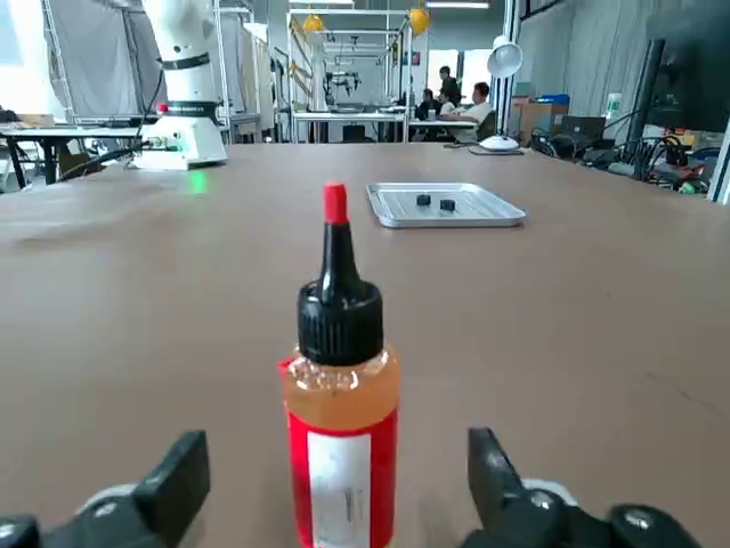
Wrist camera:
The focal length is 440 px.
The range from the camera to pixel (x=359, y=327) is 11.1 centimetres.
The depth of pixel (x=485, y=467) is 11.3 centimetres.
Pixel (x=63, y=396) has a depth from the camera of 23.7 centimetres.
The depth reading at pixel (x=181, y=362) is 27.0 centimetres.
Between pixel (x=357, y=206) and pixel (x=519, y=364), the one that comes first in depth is pixel (x=519, y=364).
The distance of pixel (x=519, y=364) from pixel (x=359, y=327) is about 18.9 centimetres.
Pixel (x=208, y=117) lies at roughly 107.5 centimetres from the camera.
